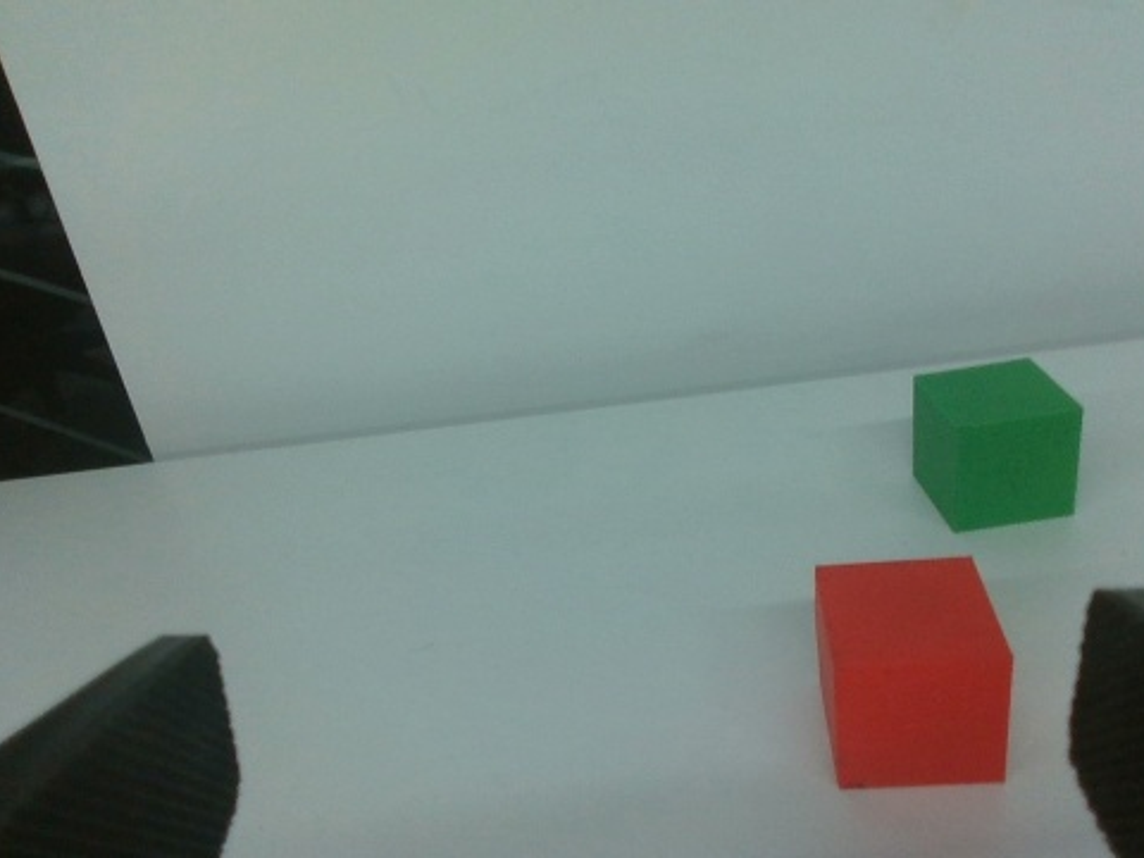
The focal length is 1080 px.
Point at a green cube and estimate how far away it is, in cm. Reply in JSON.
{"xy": [997, 442], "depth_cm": 42.3}
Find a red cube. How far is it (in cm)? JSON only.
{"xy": [914, 673], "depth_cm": 30.4}
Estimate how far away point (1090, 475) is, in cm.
47.5
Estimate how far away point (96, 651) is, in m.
0.441
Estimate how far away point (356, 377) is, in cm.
61.9
